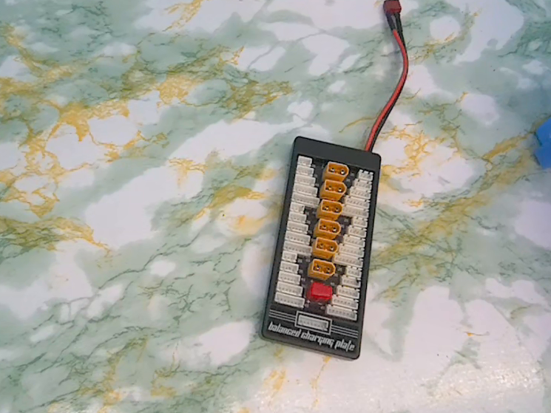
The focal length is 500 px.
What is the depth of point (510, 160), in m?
0.399
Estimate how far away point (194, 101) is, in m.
0.401
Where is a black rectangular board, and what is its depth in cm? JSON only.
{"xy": [311, 323], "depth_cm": 33.6}
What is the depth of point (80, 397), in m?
0.332
